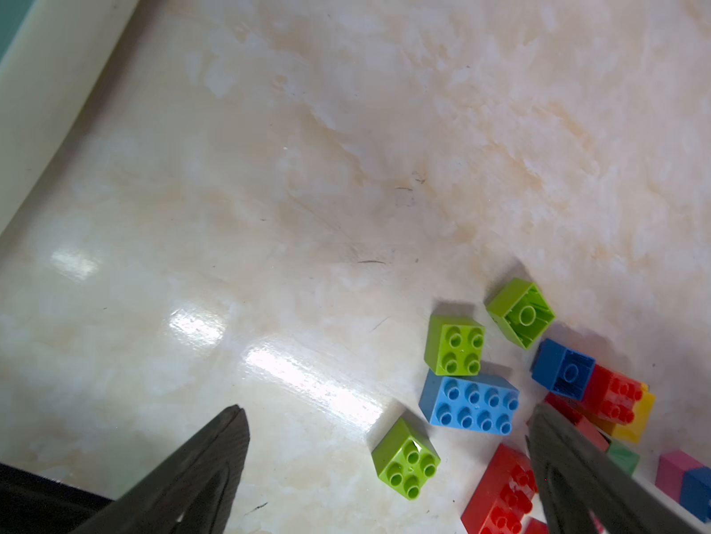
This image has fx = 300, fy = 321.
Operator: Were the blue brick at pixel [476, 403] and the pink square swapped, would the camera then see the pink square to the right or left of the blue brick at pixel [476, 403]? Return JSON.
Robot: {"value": "left"}
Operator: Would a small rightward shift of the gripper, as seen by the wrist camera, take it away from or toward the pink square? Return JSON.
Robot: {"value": "toward"}
